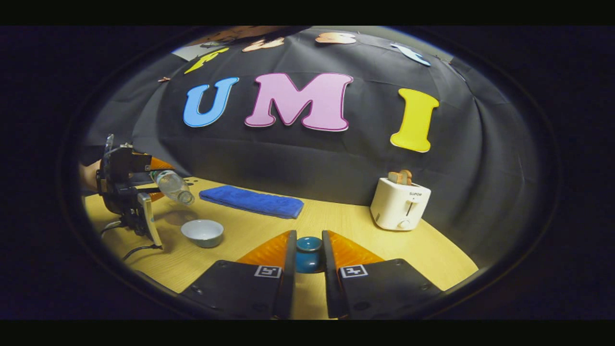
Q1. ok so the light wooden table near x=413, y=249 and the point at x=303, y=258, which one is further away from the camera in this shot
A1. The light wooden table near x=413, y=249 is further.

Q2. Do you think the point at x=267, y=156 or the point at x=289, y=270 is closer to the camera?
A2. The nearer one is the point at x=289, y=270.

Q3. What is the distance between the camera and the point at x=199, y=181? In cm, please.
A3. The point at x=199, y=181 sits about 64.8 centimetres away.

